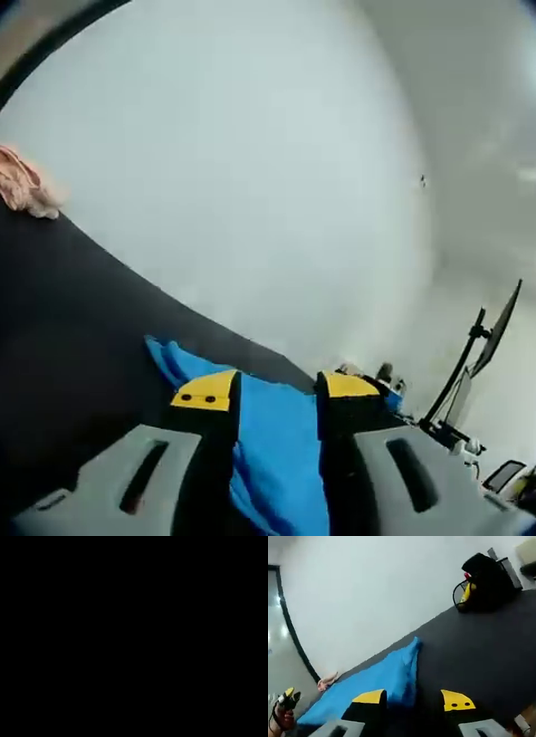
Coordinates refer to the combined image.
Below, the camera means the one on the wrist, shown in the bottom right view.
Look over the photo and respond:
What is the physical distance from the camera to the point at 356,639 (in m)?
0.86

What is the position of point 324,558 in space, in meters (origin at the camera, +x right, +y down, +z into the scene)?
(-0.647, -0.616, 0.763)

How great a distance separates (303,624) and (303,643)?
7.34 inches

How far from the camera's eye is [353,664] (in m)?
0.92

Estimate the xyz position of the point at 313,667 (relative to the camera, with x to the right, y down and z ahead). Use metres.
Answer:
(-0.879, 0.313, 1.032)

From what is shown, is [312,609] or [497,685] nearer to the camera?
[497,685]

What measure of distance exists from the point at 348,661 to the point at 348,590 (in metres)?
0.51

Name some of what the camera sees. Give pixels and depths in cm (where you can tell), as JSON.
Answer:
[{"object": "blue cloth", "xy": [372, 684]}, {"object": "table", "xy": [513, 644], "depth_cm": 11.2}]

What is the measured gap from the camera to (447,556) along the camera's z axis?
0.63 metres

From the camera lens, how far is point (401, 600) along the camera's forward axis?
74.5 cm

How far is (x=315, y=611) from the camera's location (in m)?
0.88

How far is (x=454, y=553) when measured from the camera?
0.62m

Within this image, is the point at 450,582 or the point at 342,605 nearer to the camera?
the point at 450,582

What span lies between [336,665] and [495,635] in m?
1.08

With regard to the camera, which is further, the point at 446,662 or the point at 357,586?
the point at 357,586

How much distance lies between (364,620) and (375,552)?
45.7 centimetres

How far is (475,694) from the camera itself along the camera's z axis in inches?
3.90

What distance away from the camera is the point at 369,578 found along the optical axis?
2.446 ft
